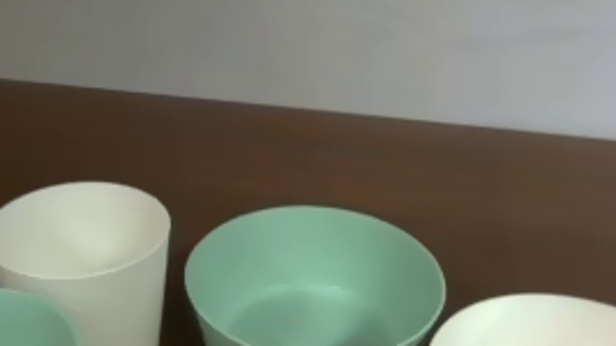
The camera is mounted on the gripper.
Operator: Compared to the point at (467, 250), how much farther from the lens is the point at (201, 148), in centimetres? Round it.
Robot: 11 centimeters
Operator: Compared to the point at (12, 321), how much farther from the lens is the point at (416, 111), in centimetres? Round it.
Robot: 36 centimeters
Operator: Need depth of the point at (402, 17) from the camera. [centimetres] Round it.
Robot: 60 centimeters
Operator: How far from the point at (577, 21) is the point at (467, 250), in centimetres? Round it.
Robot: 22 centimeters
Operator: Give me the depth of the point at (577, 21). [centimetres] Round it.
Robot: 58 centimeters
